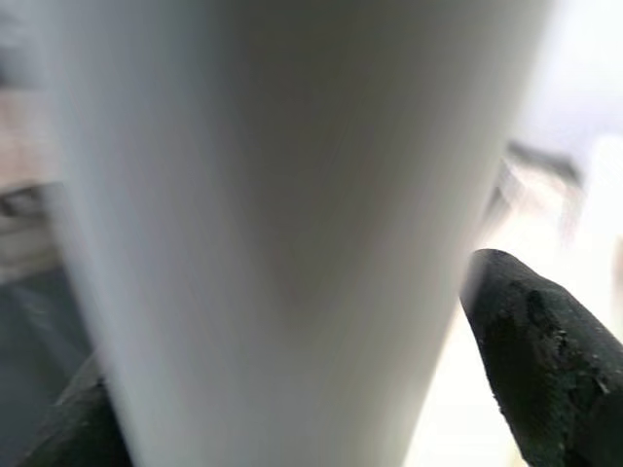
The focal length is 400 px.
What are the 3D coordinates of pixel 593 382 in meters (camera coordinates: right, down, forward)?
(0.045, 0.025, 0.063)

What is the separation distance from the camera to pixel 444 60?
74 millimetres

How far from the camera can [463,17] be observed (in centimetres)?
9.4

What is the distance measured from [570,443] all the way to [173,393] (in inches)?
2.52

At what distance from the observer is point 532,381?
2.37 inches

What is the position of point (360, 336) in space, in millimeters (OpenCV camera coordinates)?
(8, 17, 64)

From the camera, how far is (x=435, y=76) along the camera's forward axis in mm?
67

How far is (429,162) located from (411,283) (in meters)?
0.021

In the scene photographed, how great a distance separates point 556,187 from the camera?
0.364 meters

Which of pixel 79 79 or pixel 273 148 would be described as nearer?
pixel 273 148

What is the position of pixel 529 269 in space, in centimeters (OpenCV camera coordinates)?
(4.9, 0.9, 9.0)

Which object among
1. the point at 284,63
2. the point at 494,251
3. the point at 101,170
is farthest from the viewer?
the point at 494,251

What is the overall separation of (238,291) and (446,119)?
1.99 inches

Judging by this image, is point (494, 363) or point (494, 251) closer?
point (494, 363)

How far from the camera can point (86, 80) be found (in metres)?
0.075

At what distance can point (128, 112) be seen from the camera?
6.2 cm

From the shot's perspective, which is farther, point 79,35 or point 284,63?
point 79,35

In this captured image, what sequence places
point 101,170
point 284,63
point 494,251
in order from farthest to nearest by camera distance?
point 494,251, point 101,170, point 284,63

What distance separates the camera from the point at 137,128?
0.196 ft

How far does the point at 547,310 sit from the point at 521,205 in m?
0.320

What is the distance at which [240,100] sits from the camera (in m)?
0.049

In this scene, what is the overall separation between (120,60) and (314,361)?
5.6 cm

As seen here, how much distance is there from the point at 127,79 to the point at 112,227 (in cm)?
2.4
